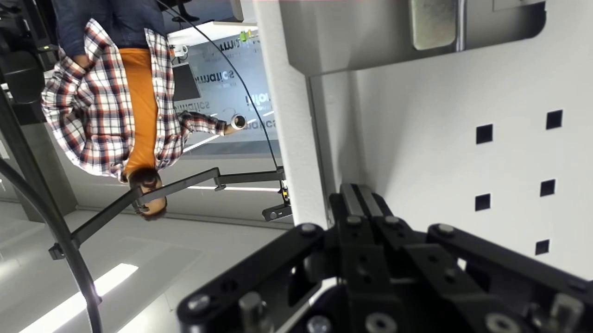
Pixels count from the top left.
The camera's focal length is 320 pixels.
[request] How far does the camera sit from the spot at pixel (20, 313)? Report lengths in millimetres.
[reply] about 2539 millimetres
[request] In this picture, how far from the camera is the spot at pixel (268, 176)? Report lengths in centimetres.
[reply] about 94 centimetres
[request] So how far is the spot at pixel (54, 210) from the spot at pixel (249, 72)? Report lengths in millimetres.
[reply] about 3117 millimetres
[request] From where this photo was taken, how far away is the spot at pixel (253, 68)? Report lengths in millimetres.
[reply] about 3472 millimetres
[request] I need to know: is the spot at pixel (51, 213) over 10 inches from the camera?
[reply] yes
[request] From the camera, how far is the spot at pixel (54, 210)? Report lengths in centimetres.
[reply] about 61 centimetres
